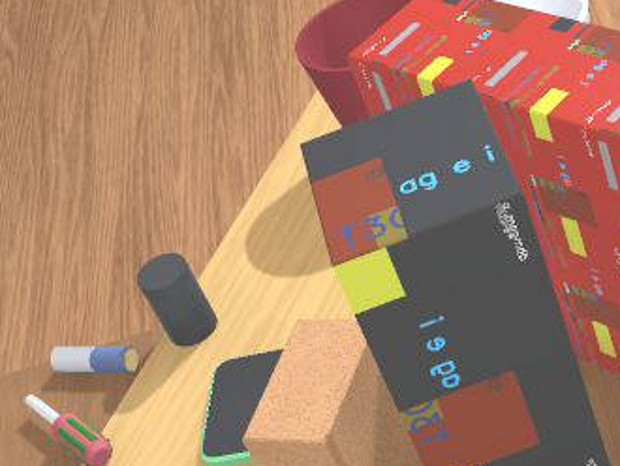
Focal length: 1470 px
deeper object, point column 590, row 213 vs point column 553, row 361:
point column 590, row 213
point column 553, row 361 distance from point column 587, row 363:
18.2 centimeters
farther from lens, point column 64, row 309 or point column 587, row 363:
point column 64, row 309
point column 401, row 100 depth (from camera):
67.6 centimeters
